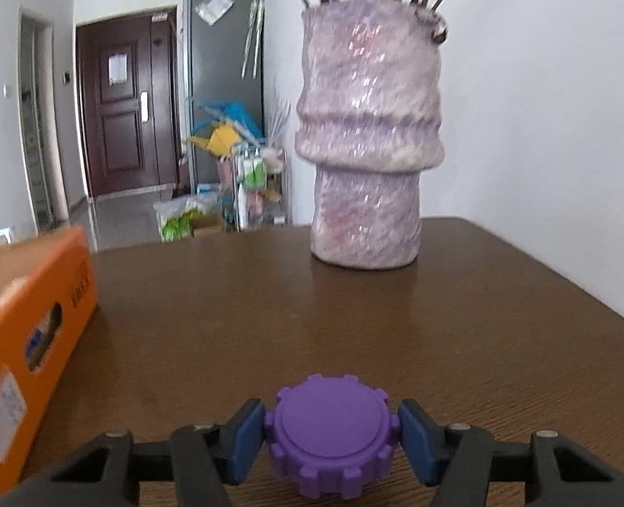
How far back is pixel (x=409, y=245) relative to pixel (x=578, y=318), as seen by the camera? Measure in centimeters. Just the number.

8.8

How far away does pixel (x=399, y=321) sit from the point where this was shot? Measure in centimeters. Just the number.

28.4

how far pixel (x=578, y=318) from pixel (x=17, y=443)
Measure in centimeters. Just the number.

40.3

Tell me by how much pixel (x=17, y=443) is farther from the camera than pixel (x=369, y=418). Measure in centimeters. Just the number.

2.2

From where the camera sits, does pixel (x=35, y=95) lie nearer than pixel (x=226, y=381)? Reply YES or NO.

NO

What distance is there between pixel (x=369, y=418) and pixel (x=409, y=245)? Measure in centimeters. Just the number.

26.0

